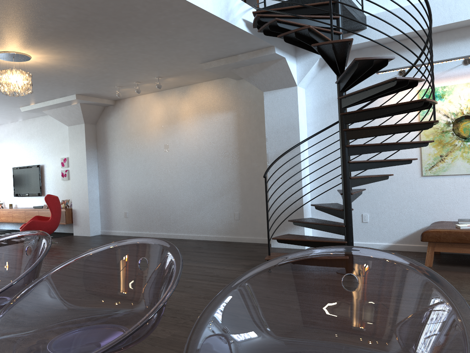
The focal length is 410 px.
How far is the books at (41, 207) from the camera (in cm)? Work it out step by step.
Endpoints: (32, 207), (48, 207)
Physical span ≈ 39.0 cm
Span in the image = 48 − 32 = 16 px
Distance = focal length × physical span / span in the image = 410 × 39.0 / 16 = 999.4 cm
